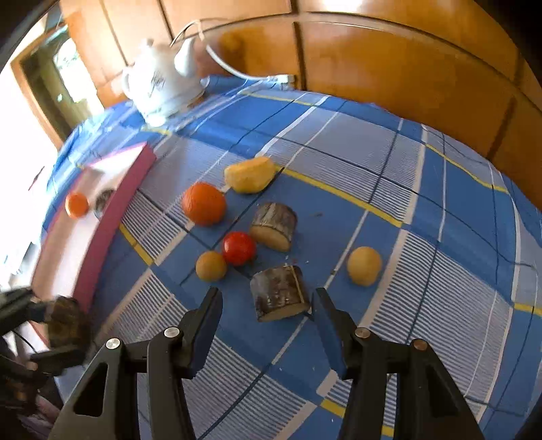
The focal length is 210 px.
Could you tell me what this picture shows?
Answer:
Black gripper fingers reach toward a group of small, mostly rounded objects on a blue plaid cloth, with a pink-rimmed white box off to the left.
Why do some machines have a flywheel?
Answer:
A flywheel stores rotational energy and helps keep the machine turning at a steady speed.
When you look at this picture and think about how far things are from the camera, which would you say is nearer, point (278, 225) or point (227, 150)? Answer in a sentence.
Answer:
Point (278, 225) and point (227, 150) differ in depth, and the closer of them is point (278, 225).
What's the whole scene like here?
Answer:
A table is covered with a blue plaid cloth that has white and yellow lines, and small orange, red, yellow and brownish objects are scattered across the middle. A white box with a pink rim is on the left, and a white pot-like vessel stands near the back. Dark gripper parts come in from the bottom and the lower left, and brown wooden panels are behind the table.
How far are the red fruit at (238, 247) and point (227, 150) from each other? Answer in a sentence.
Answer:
The real-world distance between the red fruit at (238, 247) and point (227, 150) is approximately 15.1 centimetres.
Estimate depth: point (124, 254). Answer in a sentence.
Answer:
The distance between the lens and point (124, 254) is 18.5 centimetres.
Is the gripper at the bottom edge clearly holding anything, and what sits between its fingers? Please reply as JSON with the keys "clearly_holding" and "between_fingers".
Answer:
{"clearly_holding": false, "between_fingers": "small blocky brownish-grey object"}
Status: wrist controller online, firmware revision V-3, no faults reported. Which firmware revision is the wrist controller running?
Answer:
The wrist controller is running firmware revision V-3.
